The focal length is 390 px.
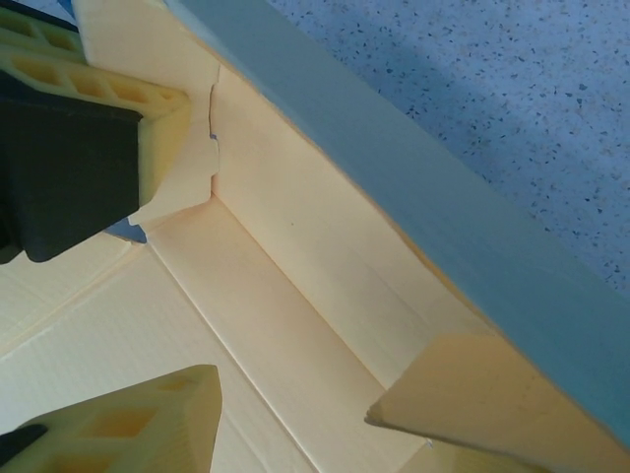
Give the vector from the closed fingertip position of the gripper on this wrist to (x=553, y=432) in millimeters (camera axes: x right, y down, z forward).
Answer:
(36, -4, -32)

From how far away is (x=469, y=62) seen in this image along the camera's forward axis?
0.226 meters

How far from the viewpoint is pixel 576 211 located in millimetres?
207

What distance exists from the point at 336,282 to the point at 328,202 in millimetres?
34

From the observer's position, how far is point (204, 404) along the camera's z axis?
8.3 cm

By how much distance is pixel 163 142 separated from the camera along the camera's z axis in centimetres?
12.1

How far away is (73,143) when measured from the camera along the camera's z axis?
0.097m

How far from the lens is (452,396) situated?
7.6cm

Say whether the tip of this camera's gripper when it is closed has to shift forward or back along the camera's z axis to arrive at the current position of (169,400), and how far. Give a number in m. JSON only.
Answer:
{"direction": "back", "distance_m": 0.021}

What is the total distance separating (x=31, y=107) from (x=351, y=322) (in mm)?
121

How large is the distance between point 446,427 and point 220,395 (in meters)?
0.054

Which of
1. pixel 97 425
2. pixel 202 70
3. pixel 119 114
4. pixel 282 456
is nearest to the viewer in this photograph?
pixel 97 425

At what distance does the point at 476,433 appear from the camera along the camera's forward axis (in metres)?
0.064

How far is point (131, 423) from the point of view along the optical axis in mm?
73

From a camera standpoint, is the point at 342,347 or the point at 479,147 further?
the point at 479,147

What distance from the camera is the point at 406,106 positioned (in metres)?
0.224

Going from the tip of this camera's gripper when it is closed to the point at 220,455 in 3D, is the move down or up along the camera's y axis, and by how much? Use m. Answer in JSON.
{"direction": "down", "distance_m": 0.053}

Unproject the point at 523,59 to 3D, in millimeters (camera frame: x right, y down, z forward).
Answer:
(121, -106, 224)

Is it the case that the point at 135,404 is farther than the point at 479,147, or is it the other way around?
the point at 479,147

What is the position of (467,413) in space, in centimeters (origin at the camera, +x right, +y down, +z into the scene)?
(2.7, 3.1, 6.9)

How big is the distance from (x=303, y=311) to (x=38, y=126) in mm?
115

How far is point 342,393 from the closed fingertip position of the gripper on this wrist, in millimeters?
72

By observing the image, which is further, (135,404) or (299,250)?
(299,250)

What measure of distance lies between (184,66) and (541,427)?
0.446 ft

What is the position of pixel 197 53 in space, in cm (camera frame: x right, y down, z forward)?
(-3.9, -6.2, 12.7)

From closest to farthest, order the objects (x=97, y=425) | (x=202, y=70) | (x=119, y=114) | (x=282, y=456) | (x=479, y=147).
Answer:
(x=97, y=425) < (x=119, y=114) < (x=202, y=70) < (x=282, y=456) < (x=479, y=147)

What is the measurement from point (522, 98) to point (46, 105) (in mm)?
230
